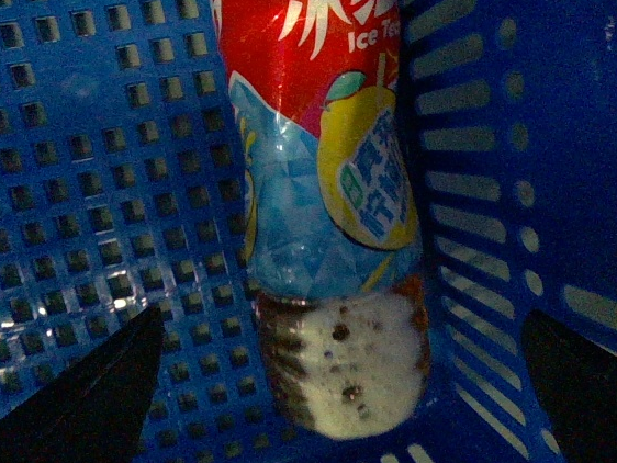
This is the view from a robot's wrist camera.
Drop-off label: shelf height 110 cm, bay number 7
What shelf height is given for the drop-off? 110 cm
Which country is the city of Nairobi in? Nairobi is in Kenya.
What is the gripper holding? Nothing, it looks empty.
I'd like to know which is nearer the camera: the drink located at column 324, row 178 or the blue basket located at column 83, row 178. drink
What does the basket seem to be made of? It seems to be made of plastic.
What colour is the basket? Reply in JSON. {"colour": "blue"}
